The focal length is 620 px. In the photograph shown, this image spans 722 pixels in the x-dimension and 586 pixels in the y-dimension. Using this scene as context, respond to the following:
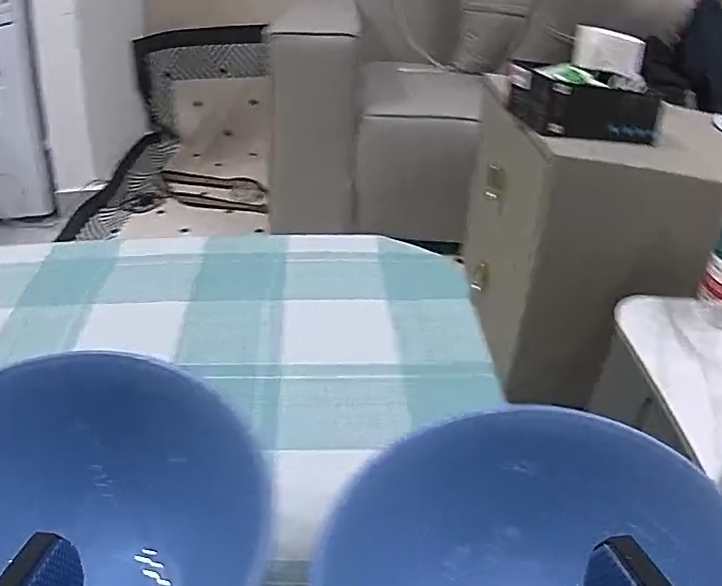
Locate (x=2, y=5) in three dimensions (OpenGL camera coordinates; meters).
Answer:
(-0.889, 0.768, -1.236)

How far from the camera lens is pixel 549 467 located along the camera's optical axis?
239 mm

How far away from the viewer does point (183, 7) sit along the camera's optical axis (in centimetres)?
180.4

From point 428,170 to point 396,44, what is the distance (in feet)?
2.14

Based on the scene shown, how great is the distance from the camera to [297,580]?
258 mm

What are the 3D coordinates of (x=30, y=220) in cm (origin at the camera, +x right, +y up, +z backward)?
(-94.8, 23.4, -157.7)

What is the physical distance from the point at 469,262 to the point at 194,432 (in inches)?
37.28

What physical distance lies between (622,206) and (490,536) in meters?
0.55

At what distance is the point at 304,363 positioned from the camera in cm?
39.4

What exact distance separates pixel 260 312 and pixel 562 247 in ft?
1.40

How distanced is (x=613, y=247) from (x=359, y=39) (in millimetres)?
714

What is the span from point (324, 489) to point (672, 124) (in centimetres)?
86.7

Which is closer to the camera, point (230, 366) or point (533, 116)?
point (230, 366)

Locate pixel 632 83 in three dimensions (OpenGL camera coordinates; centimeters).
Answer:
(35.6, 28.5, -71.7)

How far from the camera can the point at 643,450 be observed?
0.23 m

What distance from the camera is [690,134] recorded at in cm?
83.8

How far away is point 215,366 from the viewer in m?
0.39

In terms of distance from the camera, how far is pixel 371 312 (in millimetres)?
448

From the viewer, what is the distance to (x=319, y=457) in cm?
32.6

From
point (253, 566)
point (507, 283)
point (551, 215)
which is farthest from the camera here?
point (507, 283)

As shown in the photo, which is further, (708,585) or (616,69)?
(616,69)

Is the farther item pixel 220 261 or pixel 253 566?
pixel 220 261

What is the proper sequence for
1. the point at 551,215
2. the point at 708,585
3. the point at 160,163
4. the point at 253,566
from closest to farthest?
the point at 253,566
the point at 708,585
the point at 551,215
the point at 160,163
